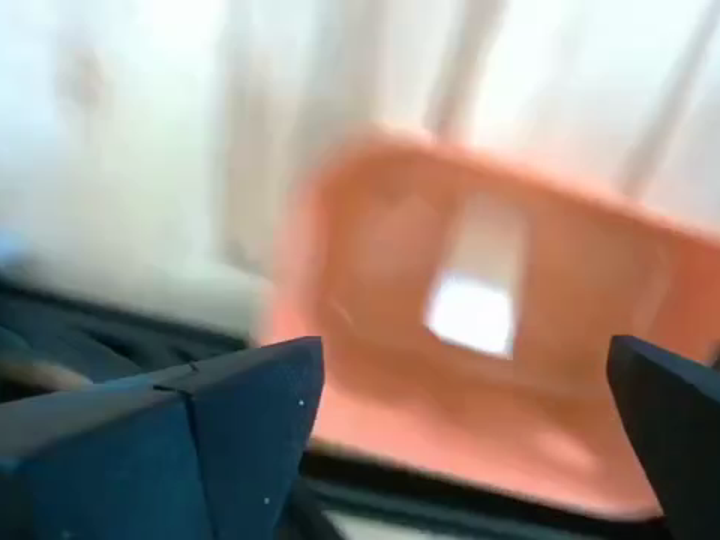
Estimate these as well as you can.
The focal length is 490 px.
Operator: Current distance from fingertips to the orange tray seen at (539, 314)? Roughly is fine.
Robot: around 102 mm
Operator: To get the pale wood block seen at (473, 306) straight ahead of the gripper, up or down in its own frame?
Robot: down
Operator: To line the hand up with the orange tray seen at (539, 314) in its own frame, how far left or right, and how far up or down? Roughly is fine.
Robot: right 39 mm and down 30 mm
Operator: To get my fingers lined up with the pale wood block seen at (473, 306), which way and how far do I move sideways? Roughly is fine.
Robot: right 11 mm
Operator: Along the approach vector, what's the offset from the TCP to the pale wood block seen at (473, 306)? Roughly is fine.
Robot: around 91 mm
